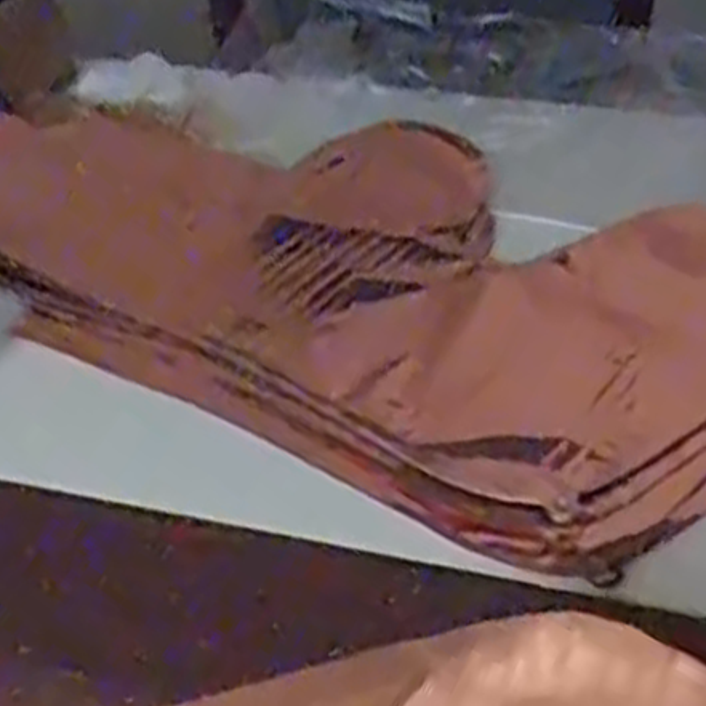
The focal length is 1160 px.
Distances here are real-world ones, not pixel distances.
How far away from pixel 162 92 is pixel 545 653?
18.90 inches

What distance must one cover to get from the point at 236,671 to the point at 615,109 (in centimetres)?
42.4

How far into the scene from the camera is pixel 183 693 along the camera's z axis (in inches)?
15.93

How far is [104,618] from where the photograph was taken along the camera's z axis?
42.9 cm

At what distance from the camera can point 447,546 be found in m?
0.444

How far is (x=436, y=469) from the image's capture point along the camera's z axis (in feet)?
1.551

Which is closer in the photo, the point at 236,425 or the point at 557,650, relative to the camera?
the point at 557,650

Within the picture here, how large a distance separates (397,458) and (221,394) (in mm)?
86

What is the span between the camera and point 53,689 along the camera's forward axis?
40.7cm

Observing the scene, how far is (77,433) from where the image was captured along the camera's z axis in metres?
0.501

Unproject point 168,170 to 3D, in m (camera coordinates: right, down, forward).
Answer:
(-0.100, -0.099, 0.632)

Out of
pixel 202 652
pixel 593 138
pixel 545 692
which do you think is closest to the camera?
pixel 545 692

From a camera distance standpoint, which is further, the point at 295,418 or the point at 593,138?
the point at 593,138

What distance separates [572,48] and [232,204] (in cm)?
21.6

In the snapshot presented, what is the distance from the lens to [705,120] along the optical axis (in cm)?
66.2

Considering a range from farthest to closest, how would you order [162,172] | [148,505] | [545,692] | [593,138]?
[593,138], [162,172], [148,505], [545,692]

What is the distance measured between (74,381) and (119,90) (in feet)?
0.784

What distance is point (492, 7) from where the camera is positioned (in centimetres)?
65.5

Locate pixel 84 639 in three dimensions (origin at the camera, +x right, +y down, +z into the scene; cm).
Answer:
(-9.6, 10.2, 42.2)

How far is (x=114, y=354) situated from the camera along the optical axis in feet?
1.741

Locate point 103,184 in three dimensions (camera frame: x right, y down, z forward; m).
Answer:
(-0.136, -0.092, 0.633)

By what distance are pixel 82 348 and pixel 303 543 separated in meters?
0.155

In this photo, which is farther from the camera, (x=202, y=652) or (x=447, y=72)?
(x=447, y=72)
